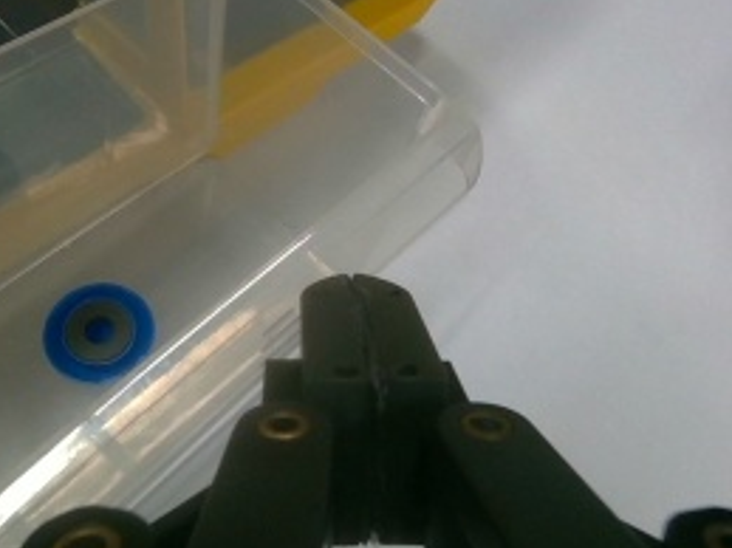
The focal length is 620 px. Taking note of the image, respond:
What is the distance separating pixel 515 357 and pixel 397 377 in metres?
0.151

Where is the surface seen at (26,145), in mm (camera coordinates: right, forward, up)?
(-99, 169, 38)

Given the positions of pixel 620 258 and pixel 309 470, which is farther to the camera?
pixel 620 258

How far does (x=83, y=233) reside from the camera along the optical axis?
204mm

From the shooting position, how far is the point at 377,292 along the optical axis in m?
0.110

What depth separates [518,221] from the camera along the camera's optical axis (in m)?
0.253

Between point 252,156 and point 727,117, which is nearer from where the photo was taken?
point 252,156

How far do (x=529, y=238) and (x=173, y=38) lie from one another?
15.1 centimetres

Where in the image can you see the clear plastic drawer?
(117, 300)

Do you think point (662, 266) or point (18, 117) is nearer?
point (18, 117)

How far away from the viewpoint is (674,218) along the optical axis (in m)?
0.275

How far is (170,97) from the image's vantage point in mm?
202

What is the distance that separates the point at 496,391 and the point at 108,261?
140 mm

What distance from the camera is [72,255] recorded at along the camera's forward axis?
199 mm

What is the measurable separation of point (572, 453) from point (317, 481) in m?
0.170

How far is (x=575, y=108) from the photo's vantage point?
29.3 cm

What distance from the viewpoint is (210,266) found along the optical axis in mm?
211

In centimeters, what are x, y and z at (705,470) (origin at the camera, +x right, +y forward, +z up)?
(11.4, 22.1, -6.7)
